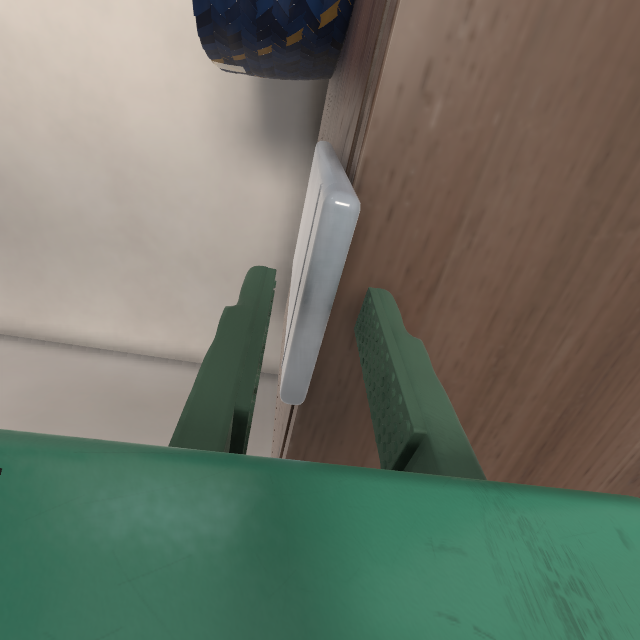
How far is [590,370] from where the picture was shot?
0.204m

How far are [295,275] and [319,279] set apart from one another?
0.089 meters

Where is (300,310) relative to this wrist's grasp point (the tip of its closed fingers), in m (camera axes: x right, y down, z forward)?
(-0.007, 0.011, -0.011)

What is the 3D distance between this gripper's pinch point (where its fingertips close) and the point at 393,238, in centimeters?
4.8

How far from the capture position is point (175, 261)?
0.608 metres

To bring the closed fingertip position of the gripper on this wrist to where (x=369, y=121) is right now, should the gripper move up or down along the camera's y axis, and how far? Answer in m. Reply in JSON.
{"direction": "up", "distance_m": 0.070}

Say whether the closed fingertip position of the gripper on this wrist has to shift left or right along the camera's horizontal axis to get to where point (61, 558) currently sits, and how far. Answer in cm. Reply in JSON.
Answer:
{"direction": "left", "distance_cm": 2.5}

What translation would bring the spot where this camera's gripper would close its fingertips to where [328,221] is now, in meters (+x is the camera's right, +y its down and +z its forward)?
(0.004, -0.019, -0.034)

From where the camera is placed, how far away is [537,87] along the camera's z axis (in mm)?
136

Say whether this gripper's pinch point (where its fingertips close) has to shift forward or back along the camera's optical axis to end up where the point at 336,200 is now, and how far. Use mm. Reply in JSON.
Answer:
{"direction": "back", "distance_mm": 37}

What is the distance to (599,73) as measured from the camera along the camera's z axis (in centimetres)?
13.5

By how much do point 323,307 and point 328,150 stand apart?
120mm

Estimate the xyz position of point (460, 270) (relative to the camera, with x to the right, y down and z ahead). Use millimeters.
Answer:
(73, -26, 170)

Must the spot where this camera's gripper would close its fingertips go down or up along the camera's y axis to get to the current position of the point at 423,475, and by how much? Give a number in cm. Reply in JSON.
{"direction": "down", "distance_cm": 4.0}

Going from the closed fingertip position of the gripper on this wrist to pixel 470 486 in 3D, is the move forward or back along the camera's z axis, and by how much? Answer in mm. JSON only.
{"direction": "back", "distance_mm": 95}

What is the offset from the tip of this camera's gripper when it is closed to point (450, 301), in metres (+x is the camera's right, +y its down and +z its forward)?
(0.073, 0.005, 0.032)

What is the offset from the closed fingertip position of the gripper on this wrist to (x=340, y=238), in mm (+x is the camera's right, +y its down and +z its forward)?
(9, -14, -31)

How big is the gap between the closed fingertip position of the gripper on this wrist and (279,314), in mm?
529

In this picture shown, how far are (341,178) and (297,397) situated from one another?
10.1cm

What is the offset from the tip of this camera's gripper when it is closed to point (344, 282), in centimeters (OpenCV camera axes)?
(1.4, -0.5, 2.4)
